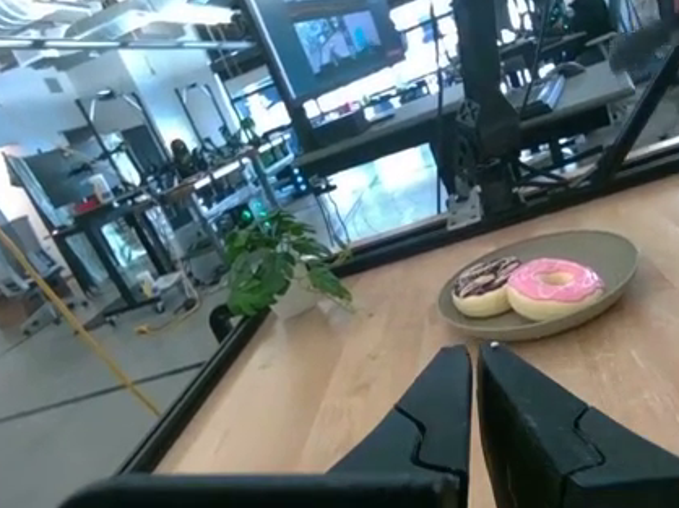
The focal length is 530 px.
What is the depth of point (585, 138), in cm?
105.0
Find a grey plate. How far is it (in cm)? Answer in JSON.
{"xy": [600, 250], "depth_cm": 52.8}
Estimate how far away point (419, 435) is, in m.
0.07
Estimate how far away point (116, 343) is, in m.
3.47
